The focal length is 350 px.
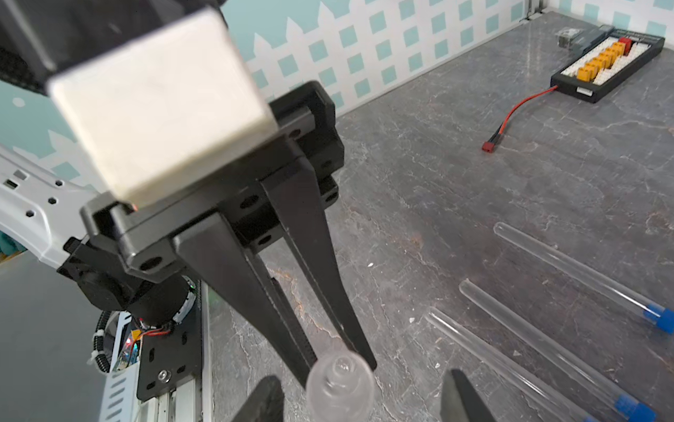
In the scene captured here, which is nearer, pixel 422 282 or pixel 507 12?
pixel 422 282

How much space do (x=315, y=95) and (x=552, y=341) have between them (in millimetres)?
281

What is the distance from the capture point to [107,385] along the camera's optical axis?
42.6cm

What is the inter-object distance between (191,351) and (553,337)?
37.0cm

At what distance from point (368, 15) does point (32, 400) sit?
712 mm

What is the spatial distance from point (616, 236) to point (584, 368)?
0.437 ft

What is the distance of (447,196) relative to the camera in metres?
0.434

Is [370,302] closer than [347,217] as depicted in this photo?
Yes

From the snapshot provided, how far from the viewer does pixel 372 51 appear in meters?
0.670

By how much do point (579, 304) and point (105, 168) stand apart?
0.362 metres

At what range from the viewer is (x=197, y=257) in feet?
0.436

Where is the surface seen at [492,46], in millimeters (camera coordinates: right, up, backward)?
(287, 282, -622)

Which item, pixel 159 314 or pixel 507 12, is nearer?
pixel 159 314

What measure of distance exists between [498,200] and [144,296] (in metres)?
0.412

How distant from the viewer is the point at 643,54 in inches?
17.91

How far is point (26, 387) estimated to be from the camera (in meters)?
0.464

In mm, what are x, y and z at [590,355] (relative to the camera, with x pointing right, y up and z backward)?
(207, -110, -276)

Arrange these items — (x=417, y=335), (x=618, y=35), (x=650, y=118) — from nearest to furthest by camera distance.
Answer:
(x=417, y=335), (x=650, y=118), (x=618, y=35)

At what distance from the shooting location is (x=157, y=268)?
0.140m

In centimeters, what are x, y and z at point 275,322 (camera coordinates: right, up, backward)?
(-2.3, -4.0, -14.0)

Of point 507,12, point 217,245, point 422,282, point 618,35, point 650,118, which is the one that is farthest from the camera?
point 507,12

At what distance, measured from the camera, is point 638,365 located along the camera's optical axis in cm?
26.2

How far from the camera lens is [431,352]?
32.2 cm
